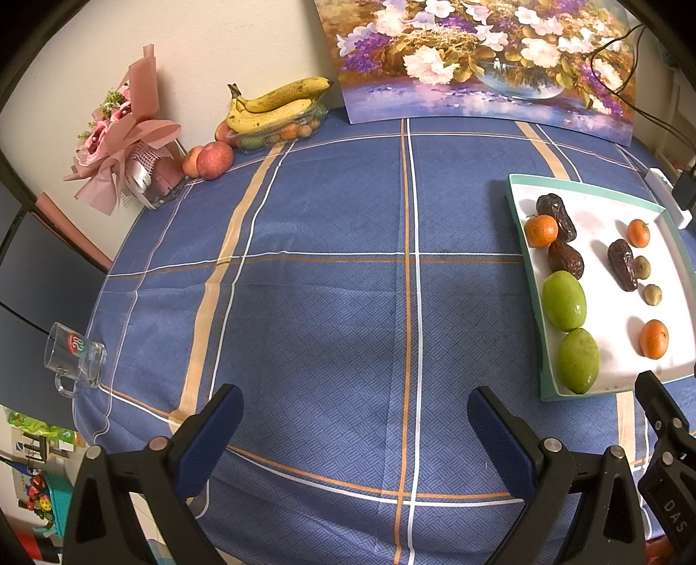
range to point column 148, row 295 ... 0.338m.
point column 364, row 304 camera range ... 0.240m.
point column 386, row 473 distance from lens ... 0.161m.
